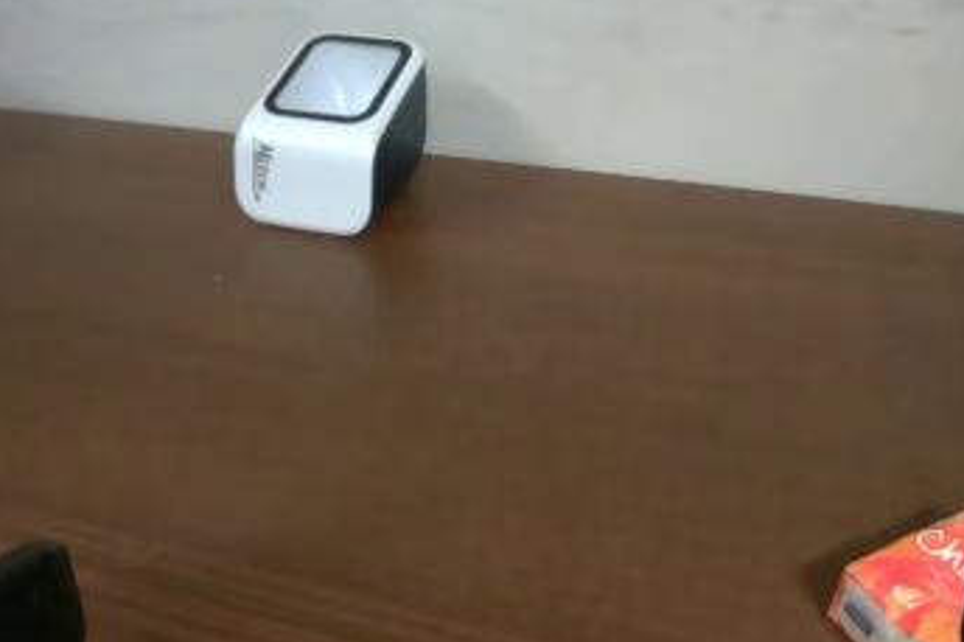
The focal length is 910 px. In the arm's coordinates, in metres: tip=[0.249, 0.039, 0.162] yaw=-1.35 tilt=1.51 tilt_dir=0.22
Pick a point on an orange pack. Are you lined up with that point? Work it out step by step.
Orange pack: at (903, 587)
Spot straight below the gripper: below the image
Offset right in the image ≈ 0.121 m
Offset up in the image ≈ 0.135 m
Image right, in the arm's axes = (cos(yaw), sin(yaw)) = (cos(-1.35), sin(-1.35)) = (0.219, -0.976)
Image up, in the arm's axes = (-sin(yaw), cos(yaw)) = (0.976, 0.219)
Move = offset right · image right + offset up · image up = 0.121 · (0.219, -0.976) + 0.135 · (0.976, 0.219) = (0.158, -0.089) m
Target = tip + move = (0.249, 0.039) + (0.158, -0.089) = (0.407, -0.050) m
Length of the move = √(0.158² + (-0.089)²) = 0.181 m
Lined up (within 0.02 m)? 0.181 ≥ 0.02, so no
